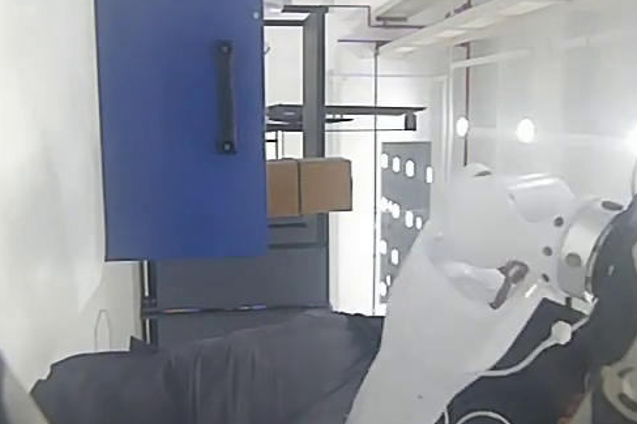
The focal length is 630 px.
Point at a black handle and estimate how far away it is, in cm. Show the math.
Pixel: (221, 47)
Opposite edges: (224, 40), (227, 154)
Size in pixels = sqrt((227 - 224)^2 + (154 - 40)^2) = 114 px
Physical size: about 13.5 cm
Distance = focal length * physical size / size in pixels = 630 * 13.5 / 114 = 74.6 cm
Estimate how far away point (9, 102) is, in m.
0.397
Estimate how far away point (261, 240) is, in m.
0.804
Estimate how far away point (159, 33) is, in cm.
72.1
